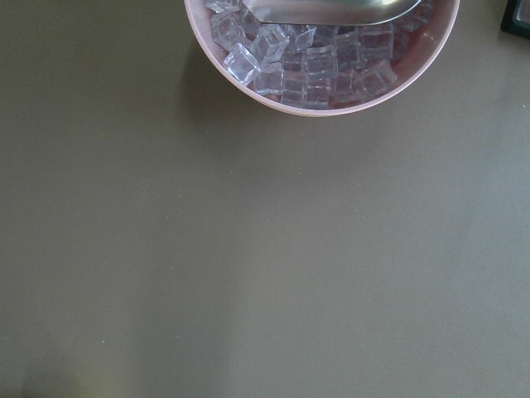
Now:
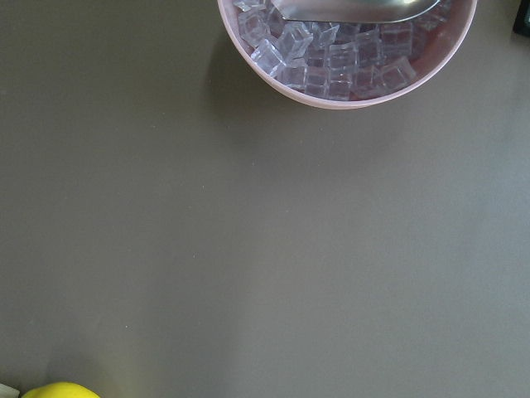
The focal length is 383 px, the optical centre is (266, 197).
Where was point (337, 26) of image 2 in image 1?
[314, 28]
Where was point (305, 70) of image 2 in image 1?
[281, 75]
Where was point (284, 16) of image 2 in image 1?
[258, 19]
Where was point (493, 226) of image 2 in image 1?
[481, 233]
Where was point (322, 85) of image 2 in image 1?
[299, 91]
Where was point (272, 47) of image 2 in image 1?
[246, 52]
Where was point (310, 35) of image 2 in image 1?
[287, 38]
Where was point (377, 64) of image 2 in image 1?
[357, 68]
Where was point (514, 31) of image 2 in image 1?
[502, 29]
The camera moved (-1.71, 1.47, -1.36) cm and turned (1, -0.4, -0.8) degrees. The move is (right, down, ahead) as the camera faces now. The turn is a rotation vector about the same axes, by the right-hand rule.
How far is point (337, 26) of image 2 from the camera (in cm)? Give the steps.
Same point in image 1: (314, 28)
Lens distortion: small
Corrected for the turn = (314, 28) rotated by (-1, 0.4, 0.8) degrees = (319, 36)
Disparity in x = 319 - 337 = -18 px
Pixels from centre = 319 - 266 = 53 px
Depth = (focal length × move right - pixels from centre × move ahead) / disparity = (383 × (-1.71) - 53 × (-1.36)) / (-18) = (-654.93 - (-72.08)) / (-18) = -582.85 / (-18) = 32.4 cm
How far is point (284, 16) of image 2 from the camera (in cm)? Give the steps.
Same point in image 1: (258, 19)
Lens distortion: small
Corrected for the turn = (258, 19) rotated by (-1, 0.4, 0.8) degrees = (263, 27)
Disparity in x = 263 - 284 = -21 px
Pixels from centre = 263 - 266 = -3 px
Depth = (focal length × move right - pixels from centre × move ahead) / disparity = (383 × (-1.71) - (-3) × (-1.36)) / (-21) = (-654.93 - 4.08) / (-21) = -659.01 / (-21) = 31.4 cm
